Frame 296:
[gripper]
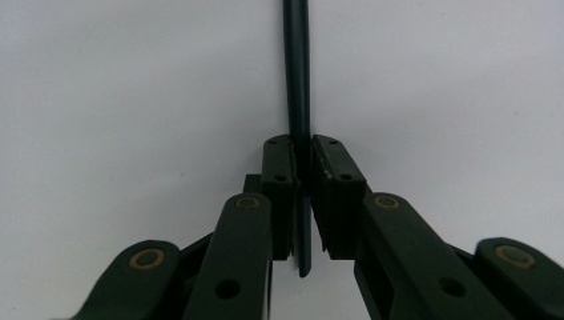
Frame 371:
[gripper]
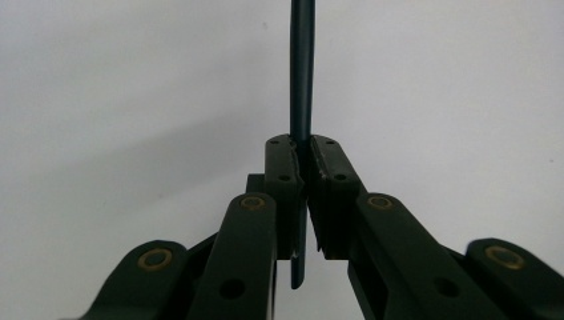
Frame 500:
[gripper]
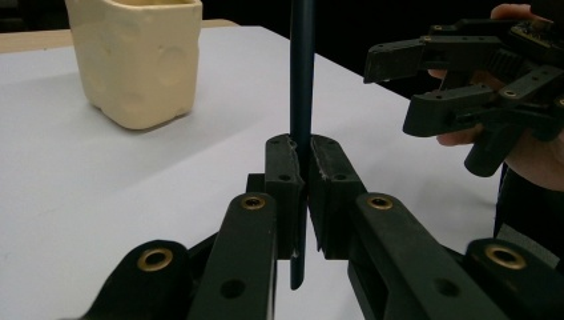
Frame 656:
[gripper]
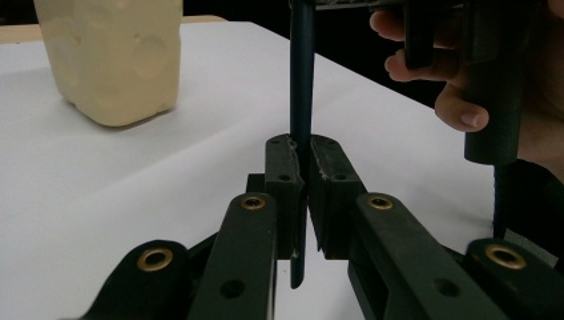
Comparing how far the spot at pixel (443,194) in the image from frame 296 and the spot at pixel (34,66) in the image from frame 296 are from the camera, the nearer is the spot at pixel (34,66) in the image from frame 296.
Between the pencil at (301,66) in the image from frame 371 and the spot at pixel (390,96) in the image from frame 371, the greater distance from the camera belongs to the spot at pixel (390,96) in the image from frame 371.
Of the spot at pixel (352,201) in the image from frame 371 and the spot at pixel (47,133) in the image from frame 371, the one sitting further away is the spot at pixel (47,133) in the image from frame 371.
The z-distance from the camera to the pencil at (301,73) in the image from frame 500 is 8.7 centimeters.
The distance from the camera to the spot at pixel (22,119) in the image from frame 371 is 13.3 centimeters.
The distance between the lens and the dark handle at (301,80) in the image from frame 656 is 8.8 centimeters.
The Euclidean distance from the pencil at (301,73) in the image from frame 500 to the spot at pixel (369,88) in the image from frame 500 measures 44.1 centimeters.
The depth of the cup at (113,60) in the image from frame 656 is 20.4 centimeters.
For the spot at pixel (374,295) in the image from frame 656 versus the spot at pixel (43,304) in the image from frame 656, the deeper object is the spot at pixel (43,304) in the image from frame 656.
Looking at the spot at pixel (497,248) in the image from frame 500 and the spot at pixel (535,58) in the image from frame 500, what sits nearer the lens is the spot at pixel (497,248) in the image from frame 500.
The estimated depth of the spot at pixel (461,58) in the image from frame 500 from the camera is 19.4 centimeters.
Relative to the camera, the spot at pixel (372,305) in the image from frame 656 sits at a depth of 6.8 centimeters.
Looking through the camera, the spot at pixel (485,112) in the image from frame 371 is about 18.9 centimeters away.
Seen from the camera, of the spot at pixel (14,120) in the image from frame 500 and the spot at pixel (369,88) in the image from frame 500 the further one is the spot at pixel (369,88) in the image from frame 500.
